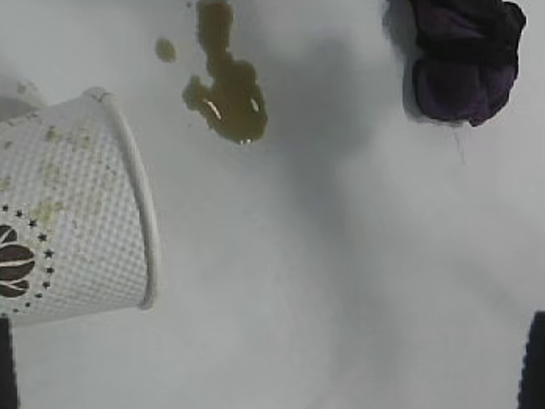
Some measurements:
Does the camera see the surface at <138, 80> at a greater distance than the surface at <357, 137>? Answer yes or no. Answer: No
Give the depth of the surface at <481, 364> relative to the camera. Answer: Around 489 mm
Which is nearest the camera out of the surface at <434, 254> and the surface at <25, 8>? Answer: The surface at <25, 8>
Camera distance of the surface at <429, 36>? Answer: Around 427 mm
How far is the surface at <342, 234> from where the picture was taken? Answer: Around 428 mm
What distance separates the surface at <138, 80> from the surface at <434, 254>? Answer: Around 202 mm
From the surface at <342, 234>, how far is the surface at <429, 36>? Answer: Around 115 mm
